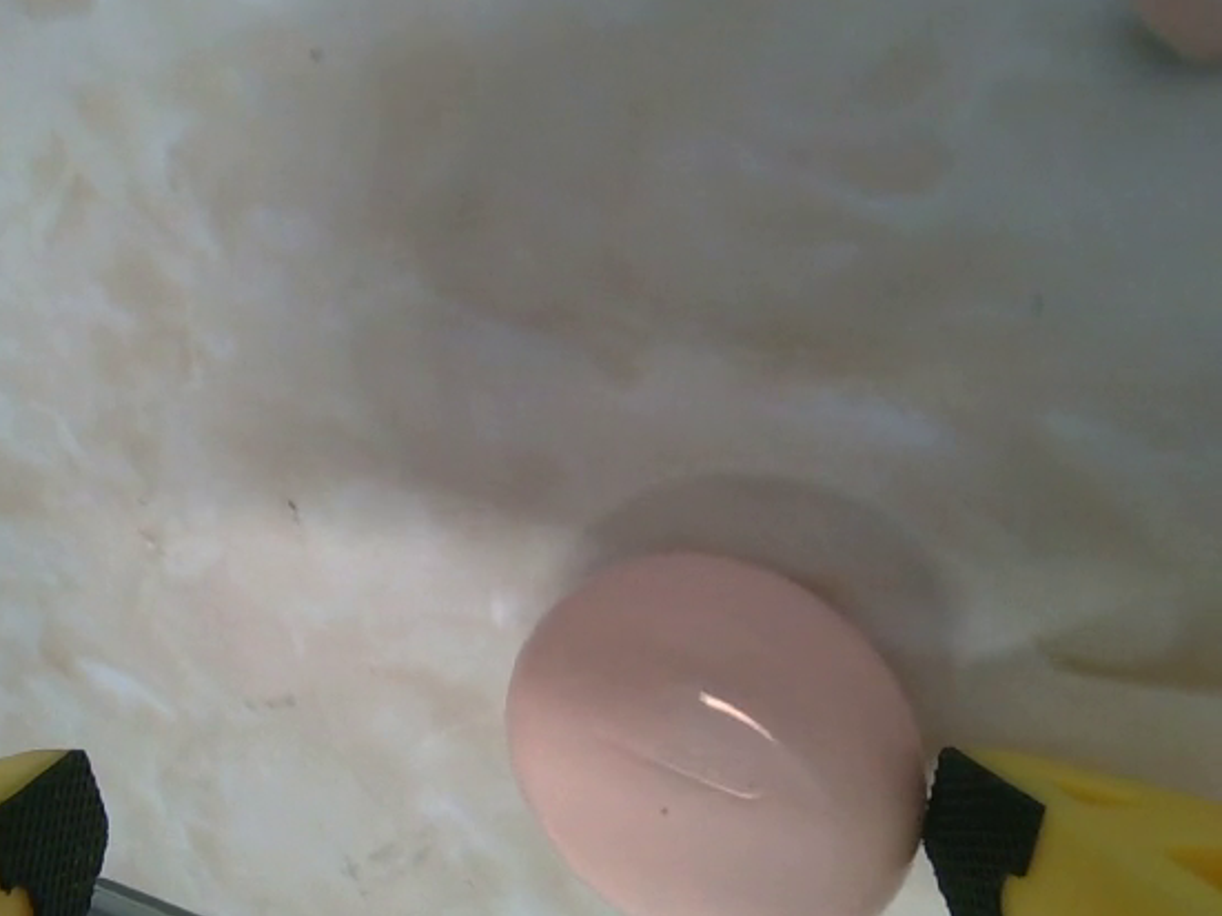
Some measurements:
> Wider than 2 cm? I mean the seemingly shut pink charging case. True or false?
true
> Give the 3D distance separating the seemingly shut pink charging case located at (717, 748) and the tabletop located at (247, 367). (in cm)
8.9
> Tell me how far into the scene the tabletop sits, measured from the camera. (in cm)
13.7
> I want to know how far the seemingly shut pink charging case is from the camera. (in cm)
10.1
